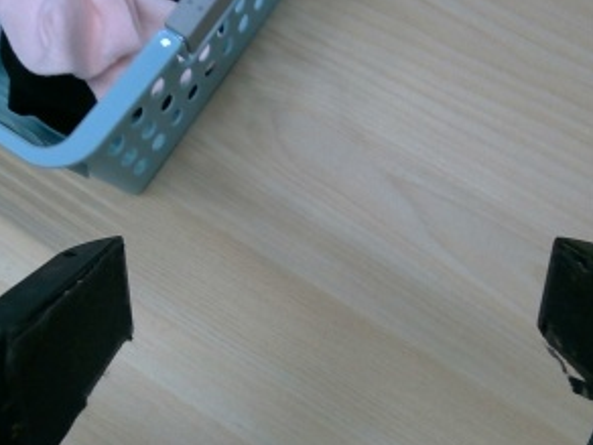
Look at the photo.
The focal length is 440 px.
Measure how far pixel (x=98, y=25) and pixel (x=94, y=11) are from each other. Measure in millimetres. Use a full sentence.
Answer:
The Euclidean distance from pixel (x=98, y=25) to pixel (x=94, y=11) measures 9 millimetres.
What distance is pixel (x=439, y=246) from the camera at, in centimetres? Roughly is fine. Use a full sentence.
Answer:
Along the camera's viewing axis, pixel (x=439, y=246) is 22 centimetres out.
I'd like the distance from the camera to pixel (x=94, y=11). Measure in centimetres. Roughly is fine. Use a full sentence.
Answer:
From where the picture was taken, pixel (x=94, y=11) is about 22 centimetres away.
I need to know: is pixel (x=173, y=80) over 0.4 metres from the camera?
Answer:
no
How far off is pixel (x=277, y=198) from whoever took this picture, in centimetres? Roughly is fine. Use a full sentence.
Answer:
Pixel (x=277, y=198) appears at a camera distance of 23 centimetres.
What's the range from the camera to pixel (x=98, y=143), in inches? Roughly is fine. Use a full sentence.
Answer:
The z-distance from the camera to pixel (x=98, y=143) is 6 inches.
